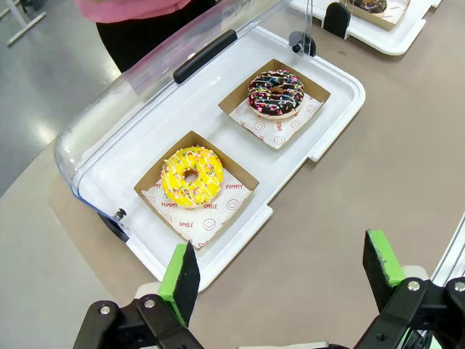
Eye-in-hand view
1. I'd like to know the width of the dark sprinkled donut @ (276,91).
9.0 cm
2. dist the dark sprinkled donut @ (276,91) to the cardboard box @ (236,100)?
7.1 cm
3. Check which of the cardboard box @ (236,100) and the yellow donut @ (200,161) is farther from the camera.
the cardboard box
